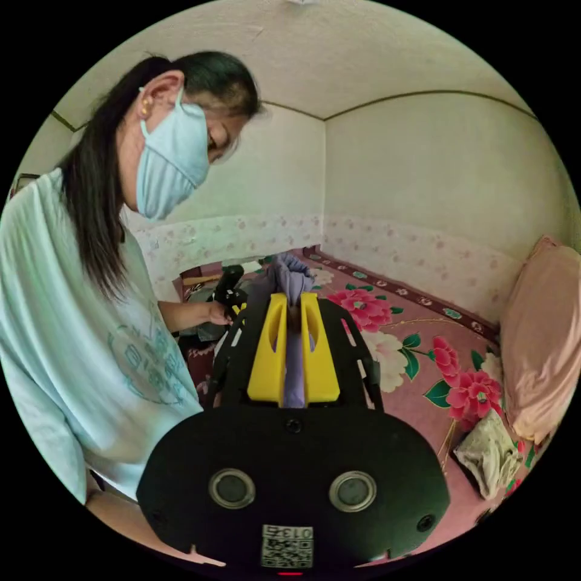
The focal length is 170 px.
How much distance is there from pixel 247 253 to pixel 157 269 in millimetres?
1230

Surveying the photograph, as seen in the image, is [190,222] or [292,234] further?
[292,234]

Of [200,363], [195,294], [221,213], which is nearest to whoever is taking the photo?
[200,363]

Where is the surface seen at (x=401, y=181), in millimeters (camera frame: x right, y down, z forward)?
(1281, -1317, 1449)

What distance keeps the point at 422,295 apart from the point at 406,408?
1.43m

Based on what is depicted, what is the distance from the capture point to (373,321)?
1188 mm

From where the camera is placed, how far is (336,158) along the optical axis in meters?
2.02

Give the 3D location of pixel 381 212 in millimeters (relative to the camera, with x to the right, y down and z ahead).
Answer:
(1135, -1031, 1805)

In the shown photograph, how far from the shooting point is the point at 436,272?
1440mm

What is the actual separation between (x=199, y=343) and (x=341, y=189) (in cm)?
258.9

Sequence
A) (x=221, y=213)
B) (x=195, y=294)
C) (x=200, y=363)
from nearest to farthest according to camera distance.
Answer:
(x=200, y=363) → (x=195, y=294) → (x=221, y=213)

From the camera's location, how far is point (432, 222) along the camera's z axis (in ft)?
4.37

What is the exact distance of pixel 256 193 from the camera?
1969 mm

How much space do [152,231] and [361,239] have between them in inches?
106.18

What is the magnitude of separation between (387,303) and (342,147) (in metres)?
2.29

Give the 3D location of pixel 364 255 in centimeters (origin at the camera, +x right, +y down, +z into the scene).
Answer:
(102.4, -54.6, 219.8)

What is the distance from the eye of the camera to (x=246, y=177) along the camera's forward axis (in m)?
1.82

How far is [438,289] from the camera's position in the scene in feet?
4.78

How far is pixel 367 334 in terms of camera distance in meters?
1.05

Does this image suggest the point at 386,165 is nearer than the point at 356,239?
Yes

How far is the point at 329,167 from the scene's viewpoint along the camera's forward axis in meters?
2.18

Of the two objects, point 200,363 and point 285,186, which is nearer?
point 200,363

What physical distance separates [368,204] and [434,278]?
1234mm
